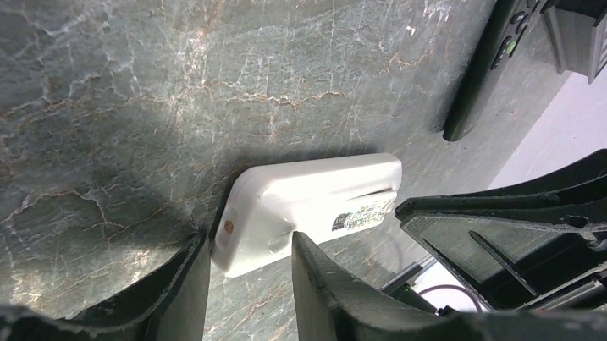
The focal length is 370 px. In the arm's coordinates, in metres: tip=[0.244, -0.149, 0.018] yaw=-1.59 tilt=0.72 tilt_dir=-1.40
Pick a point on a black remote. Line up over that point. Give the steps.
Black remote: at (510, 19)
Going straight down, the gripper lands at: (249, 238)
Error right in the picture ≈ 0.202 m
Error up in the picture ≈ 0.043 m
Picture right, in the arm's axes = (cos(yaw), sin(yaw)) = (cos(-1.59), sin(-1.59)) = (-0.019, -1.000)
Picture up, in the arm's axes = (-sin(yaw), cos(yaw)) = (1.000, -0.019)
Move = error right × picture right + error up × picture up = 0.202 × (-0.019, -1.000) + 0.043 × (1.000, -0.019) = (0.039, -0.203) m
Target = tip + move = (0.244, -0.149) + (0.039, -0.203) = (0.283, -0.352) m
Length of the move = √(0.039² + (-0.203)²) = 0.207 m
Lined up to begin with (within 0.02 m)? 0.207 ≥ 0.02, so no
